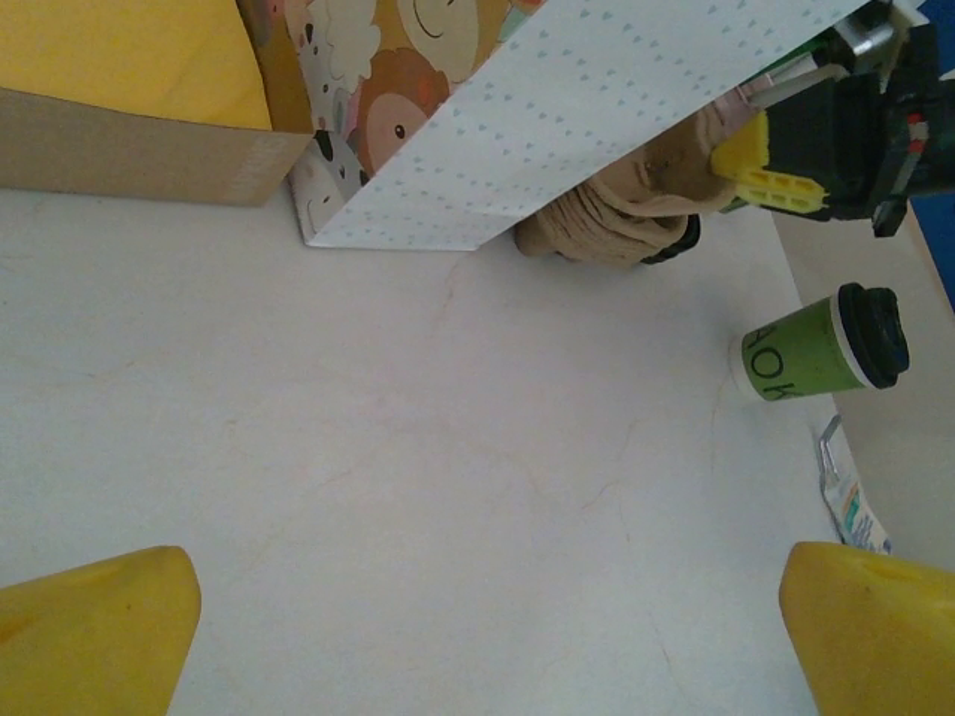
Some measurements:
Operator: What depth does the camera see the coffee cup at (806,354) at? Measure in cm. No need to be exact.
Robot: approximately 48 cm
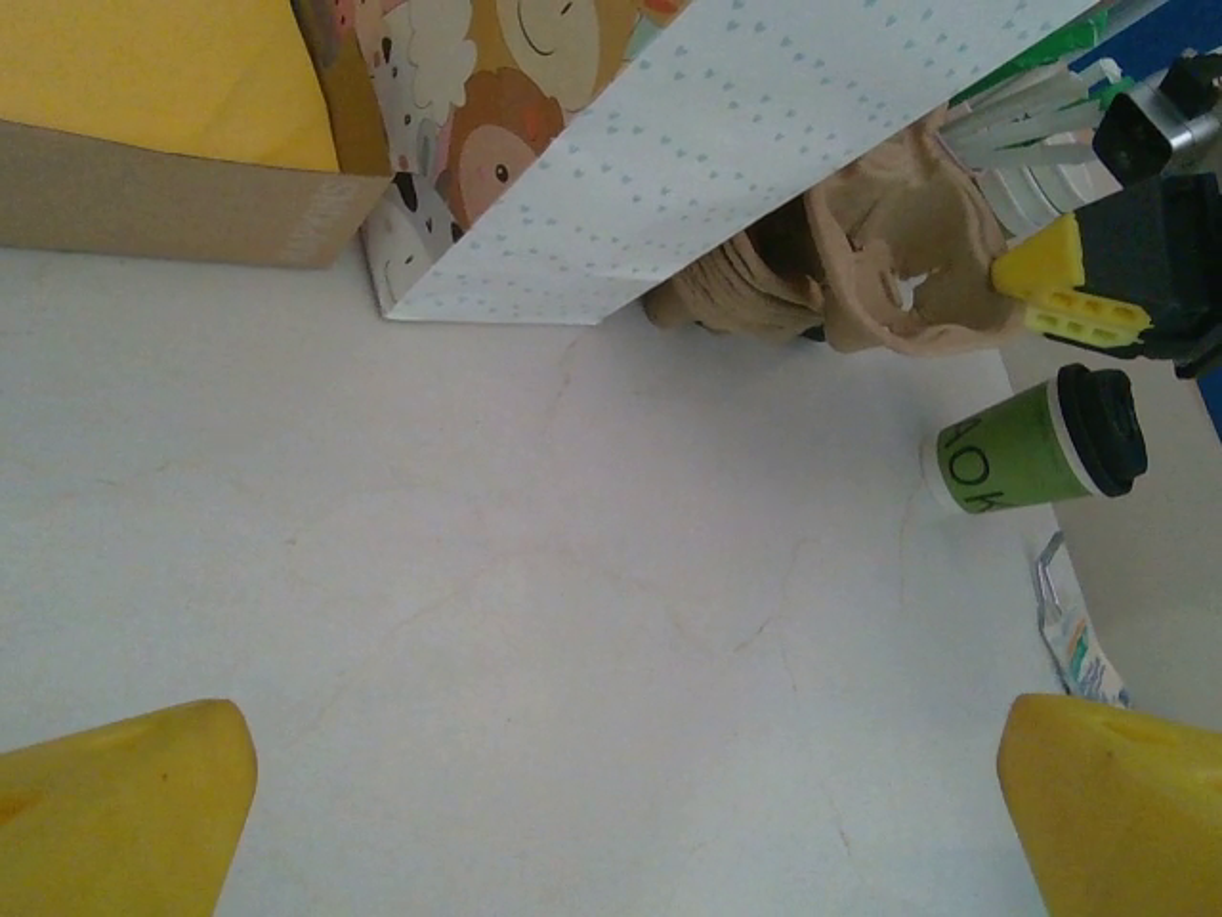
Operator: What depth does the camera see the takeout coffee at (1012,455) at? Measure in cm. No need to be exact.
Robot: approximately 49 cm
